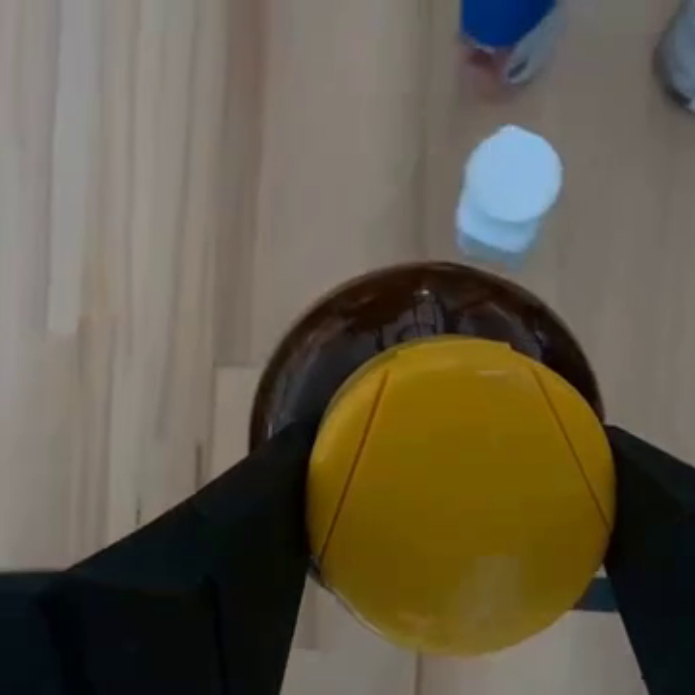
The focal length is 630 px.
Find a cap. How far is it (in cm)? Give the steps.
Position in the image: (510, 186)
Endpoints: (464, 185), (553, 203)
Apparent size = sqrt((553 - 464)**2 + (203 - 185)**2) = 91 px
Physical size ~ 3.8 cm
Distance = focal length * physical size / apparent size = 630 * 3.8 / 91 = 26.3 cm
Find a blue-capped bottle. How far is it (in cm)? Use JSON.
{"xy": [510, 55], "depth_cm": 29.0}
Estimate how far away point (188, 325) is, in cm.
40.6
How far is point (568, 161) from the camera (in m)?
0.344
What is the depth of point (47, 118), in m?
0.418
